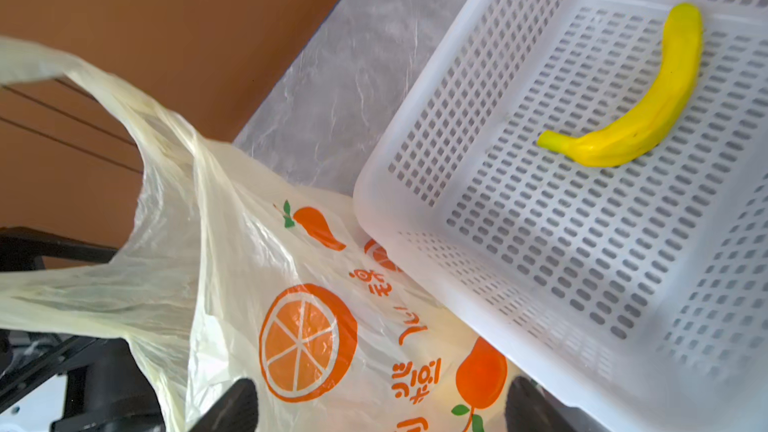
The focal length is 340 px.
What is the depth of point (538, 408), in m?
0.078
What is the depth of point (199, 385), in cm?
16.0
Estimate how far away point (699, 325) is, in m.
0.208
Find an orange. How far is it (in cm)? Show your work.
Position in the image: (309, 327)
Opposite edges: (261, 328), (350, 361)
Size in pixels = sqrt((350 - 261)^2 + (361 - 328)^2) = 95 px
True size ≈ 5.0 cm
Depth = focal length * true size / size in pixels = 340 * 5.0 / 95 = 17.9 cm
